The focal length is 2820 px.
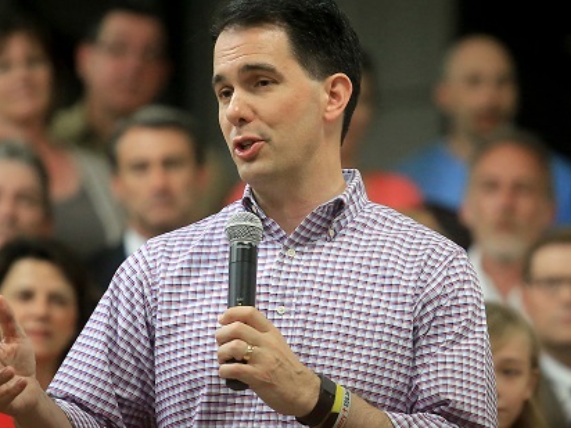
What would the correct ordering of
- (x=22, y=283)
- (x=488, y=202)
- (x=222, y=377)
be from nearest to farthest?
(x=222, y=377) < (x=22, y=283) < (x=488, y=202)

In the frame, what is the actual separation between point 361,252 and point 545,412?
3.06m

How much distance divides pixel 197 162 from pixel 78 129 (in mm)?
1170

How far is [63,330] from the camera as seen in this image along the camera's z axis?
302 inches

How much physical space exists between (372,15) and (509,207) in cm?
268

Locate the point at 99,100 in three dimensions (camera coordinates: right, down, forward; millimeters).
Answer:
(-700, -427, 10612)

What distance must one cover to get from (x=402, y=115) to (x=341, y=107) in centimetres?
668

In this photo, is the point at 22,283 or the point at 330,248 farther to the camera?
the point at 22,283

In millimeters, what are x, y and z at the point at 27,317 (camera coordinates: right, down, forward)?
(-697, 280, 7623)

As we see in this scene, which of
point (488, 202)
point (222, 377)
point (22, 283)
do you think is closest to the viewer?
point (222, 377)

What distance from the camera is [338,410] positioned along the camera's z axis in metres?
4.17

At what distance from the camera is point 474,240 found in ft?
30.6

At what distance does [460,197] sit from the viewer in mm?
9715

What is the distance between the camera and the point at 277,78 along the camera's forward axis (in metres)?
4.58

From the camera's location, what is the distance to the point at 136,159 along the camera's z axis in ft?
31.1

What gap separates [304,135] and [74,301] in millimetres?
3294

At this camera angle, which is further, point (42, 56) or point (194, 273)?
point (42, 56)

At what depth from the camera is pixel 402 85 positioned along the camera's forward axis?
11648 mm

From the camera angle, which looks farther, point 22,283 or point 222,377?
point 22,283

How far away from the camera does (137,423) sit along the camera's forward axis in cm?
469

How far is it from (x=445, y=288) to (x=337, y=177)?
1.29 feet

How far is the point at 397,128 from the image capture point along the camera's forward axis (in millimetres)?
11422

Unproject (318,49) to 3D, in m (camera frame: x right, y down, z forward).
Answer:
(0.05, -0.27, 4.68)
